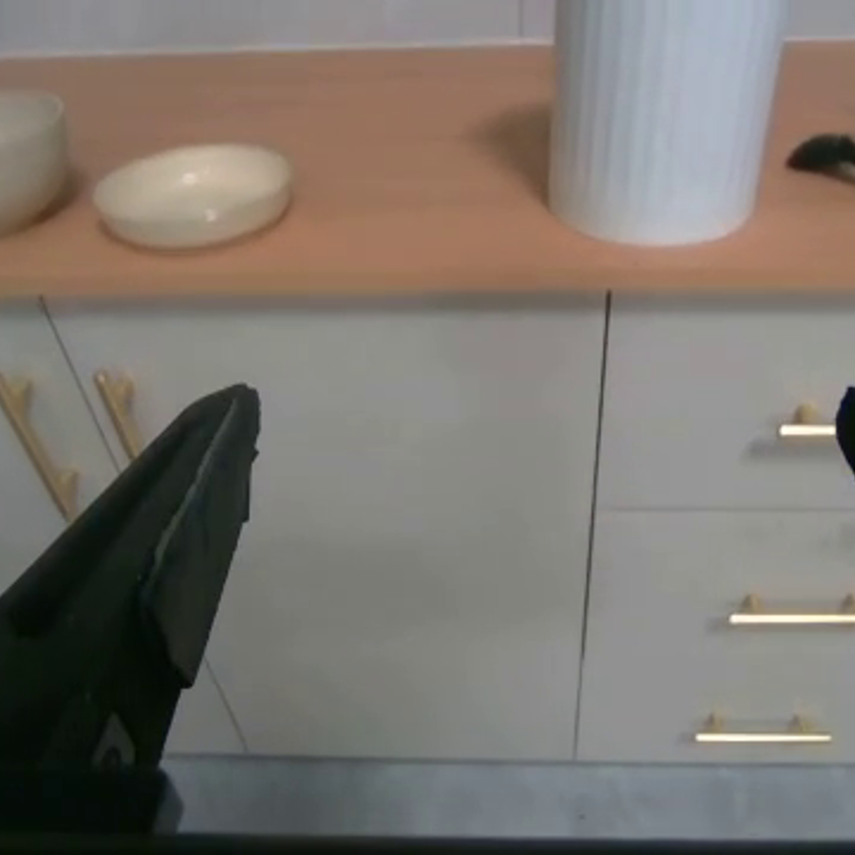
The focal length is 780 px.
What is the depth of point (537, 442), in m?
0.594
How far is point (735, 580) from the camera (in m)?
0.705
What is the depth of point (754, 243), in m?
0.503
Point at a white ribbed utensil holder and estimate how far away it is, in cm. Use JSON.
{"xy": [666, 60], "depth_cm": 42.8}
